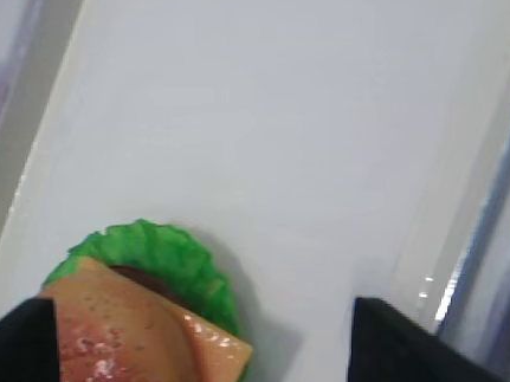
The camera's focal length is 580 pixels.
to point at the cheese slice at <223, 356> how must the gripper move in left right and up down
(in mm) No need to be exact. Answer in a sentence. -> Relative to where the gripper currently aims, the cheese slice at <223, 356> lies 9 mm to the right and 71 mm down.
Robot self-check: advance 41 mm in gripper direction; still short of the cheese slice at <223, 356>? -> yes
